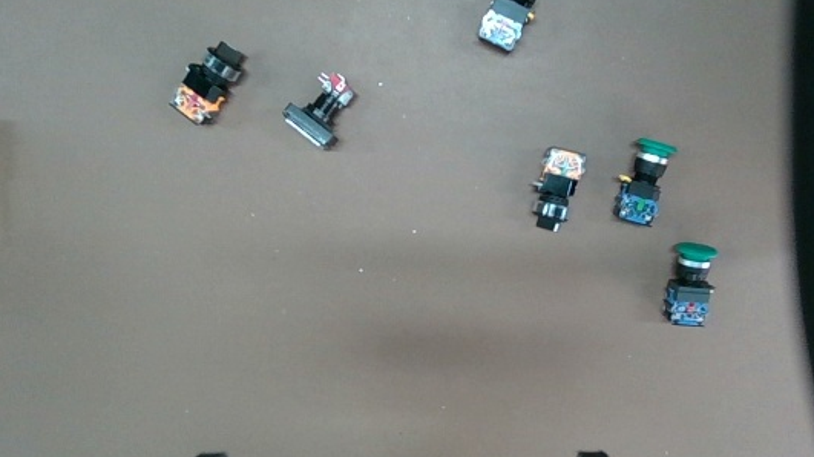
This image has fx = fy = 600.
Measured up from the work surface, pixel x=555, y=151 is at 0.020 meters.
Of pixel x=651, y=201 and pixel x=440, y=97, pixel x=651, y=201 is higher.
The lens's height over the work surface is 0.584 meters.
